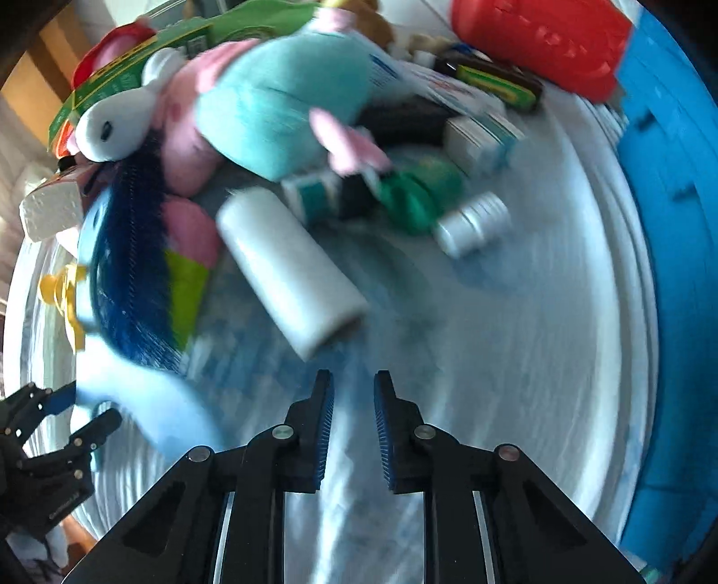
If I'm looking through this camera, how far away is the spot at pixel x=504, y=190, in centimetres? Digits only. 14.4
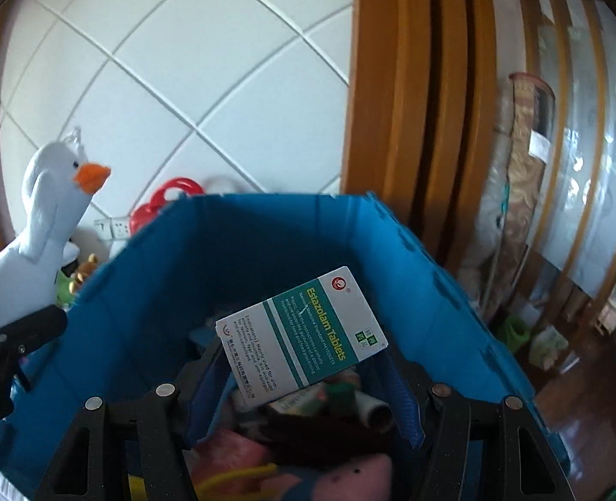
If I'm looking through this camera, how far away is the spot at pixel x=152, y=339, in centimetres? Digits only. 30.3
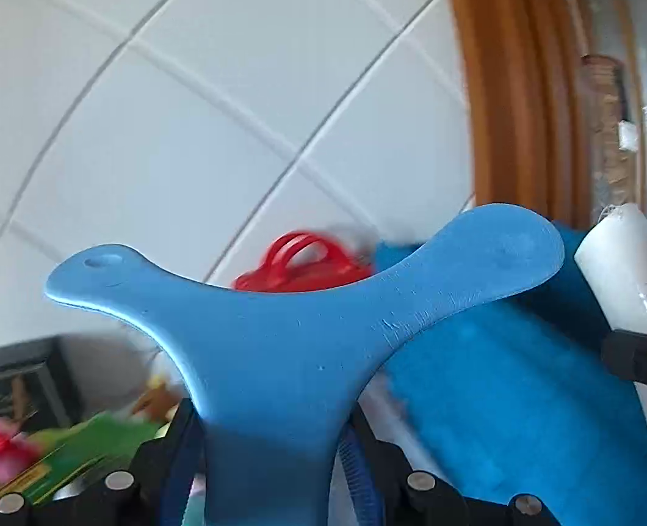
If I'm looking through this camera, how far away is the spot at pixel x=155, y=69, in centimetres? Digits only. 59.0
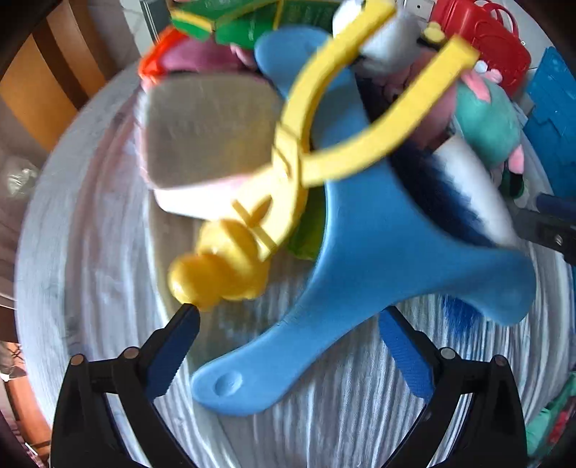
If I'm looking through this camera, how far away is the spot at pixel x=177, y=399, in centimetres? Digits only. 14.7
